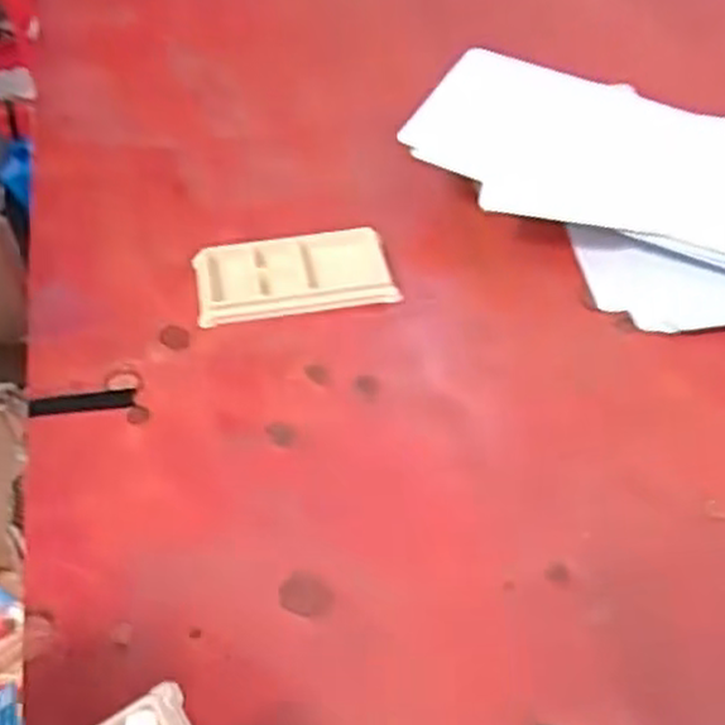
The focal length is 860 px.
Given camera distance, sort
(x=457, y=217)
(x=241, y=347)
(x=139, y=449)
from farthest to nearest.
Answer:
(x=457, y=217)
(x=241, y=347)
(x=139, y=449)

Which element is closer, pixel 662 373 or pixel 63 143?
pixel 662 373

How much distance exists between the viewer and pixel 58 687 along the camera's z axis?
15.66 inches

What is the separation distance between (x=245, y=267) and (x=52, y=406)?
172 mm

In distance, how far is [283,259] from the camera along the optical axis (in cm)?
64.4

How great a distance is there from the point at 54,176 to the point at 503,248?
39.4cm

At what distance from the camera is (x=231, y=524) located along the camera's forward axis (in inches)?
18.38

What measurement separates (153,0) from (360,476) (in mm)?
745

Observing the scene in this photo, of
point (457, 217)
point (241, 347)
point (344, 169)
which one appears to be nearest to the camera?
point (241, 347)

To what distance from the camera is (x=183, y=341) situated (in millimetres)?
594

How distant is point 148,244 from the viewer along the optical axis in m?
0.692

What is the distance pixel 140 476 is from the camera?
495 millimetres

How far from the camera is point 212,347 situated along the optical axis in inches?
23.19

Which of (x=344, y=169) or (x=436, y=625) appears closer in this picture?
(x=436, y=625)

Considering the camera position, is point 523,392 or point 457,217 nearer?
point 523,392

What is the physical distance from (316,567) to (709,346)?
12.06 inches

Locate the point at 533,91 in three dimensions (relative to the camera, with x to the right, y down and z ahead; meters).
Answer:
(0.135, -0.209, 0.727)

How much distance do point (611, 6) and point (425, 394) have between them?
26.84 inches

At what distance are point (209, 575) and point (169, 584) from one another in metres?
0.021

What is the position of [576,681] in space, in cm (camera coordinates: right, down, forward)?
(10.2, 15.2, 39.3)

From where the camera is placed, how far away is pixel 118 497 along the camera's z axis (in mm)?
484

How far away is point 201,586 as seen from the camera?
439 mm

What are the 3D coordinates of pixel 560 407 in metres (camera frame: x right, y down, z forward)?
(0.120, 0.029, 0.528)
